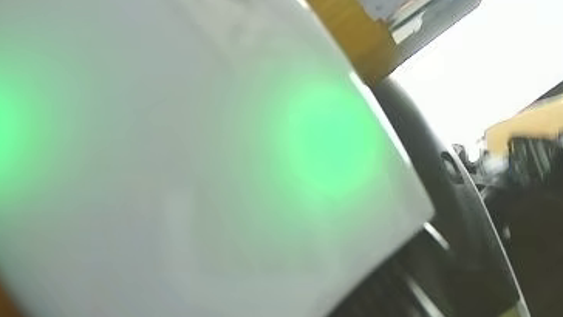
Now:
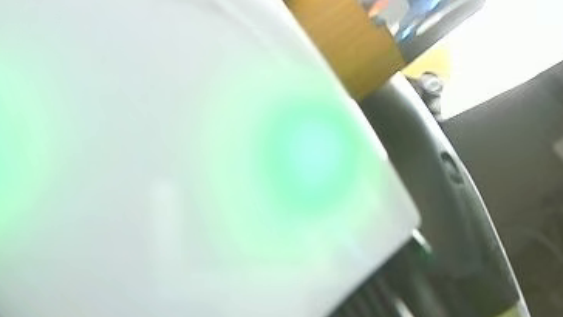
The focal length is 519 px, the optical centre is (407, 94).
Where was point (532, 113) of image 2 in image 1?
hidden
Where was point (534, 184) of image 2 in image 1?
hidden
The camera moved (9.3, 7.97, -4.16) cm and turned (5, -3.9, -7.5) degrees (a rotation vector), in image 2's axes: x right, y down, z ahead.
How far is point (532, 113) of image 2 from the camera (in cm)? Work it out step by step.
Same point in image 1: hidden, so can't triangulate
Depth by eye ≈ 199.5 cm
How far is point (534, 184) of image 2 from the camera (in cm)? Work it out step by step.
Same point in image 1: hidden, so can't triangulate
Depth by eye ≈ 198.6 cm
